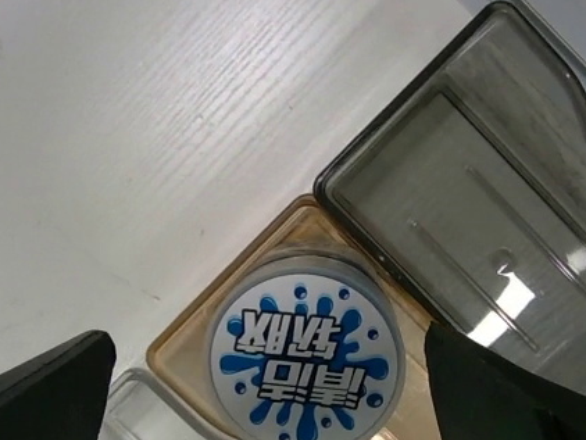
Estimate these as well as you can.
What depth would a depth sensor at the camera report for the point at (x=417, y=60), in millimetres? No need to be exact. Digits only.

229

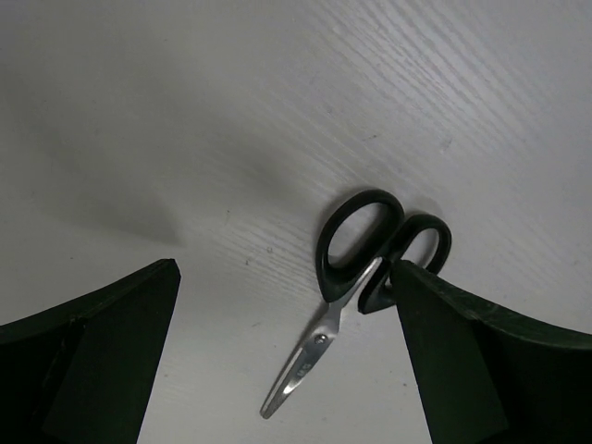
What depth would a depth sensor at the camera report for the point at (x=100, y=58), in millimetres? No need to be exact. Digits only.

122

